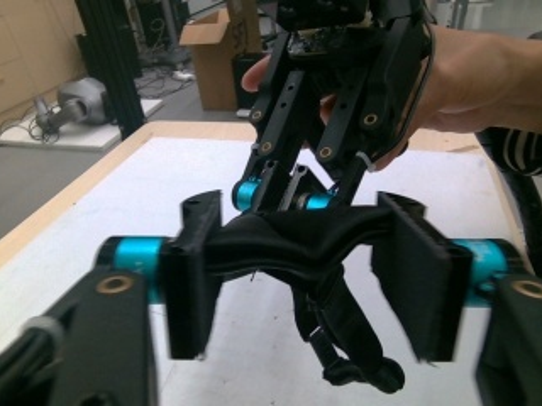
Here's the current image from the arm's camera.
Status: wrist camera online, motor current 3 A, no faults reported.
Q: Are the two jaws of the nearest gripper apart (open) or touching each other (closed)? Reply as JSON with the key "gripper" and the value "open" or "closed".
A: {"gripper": "open"}
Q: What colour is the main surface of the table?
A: White
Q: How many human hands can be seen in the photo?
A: One hand
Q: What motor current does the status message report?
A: 3 A
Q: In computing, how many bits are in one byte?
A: Eight bits
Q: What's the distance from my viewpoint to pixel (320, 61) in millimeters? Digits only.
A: 176
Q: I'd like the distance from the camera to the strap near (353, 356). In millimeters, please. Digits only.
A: 130
